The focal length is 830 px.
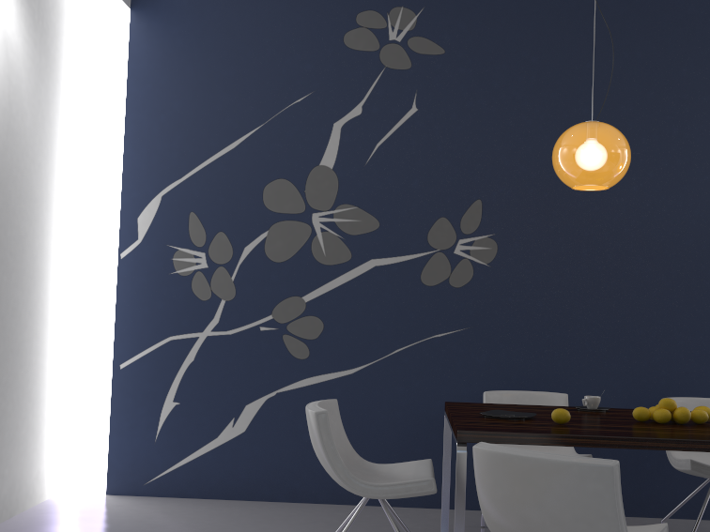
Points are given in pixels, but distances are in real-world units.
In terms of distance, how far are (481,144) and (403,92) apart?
0.62 meters

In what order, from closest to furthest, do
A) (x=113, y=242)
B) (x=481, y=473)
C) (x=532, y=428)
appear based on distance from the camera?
(x=481, y=473) → (x=532, y=428) → (x=113, y=242)

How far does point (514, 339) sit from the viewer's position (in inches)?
210

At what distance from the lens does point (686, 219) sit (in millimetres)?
5309

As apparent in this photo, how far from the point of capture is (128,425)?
17.9ft

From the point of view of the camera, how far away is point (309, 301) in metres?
5.43

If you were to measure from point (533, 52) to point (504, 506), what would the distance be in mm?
3564

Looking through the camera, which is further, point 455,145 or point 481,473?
point 455,145

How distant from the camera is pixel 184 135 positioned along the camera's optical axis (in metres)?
5.55

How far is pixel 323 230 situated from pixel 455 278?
92cm

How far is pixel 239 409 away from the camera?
542 cm

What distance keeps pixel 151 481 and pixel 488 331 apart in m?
2.39

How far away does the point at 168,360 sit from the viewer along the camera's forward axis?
5.47 metres

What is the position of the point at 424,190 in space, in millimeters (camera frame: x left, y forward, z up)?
(-458, 5431, 496)

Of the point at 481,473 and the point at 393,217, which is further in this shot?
the point at 393,217

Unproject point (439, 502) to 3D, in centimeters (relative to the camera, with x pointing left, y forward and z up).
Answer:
(-54, 530, -152)

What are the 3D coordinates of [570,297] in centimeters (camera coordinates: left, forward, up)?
(-139, 533, -21)

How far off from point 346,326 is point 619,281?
5.88 feet

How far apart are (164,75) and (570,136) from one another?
2.96 meters

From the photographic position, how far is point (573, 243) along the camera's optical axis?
210 inches

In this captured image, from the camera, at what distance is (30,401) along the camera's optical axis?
16.4ft

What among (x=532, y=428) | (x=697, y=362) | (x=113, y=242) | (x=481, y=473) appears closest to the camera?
(x=481, y=473)

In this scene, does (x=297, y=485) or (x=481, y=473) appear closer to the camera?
(x=481, y=473)
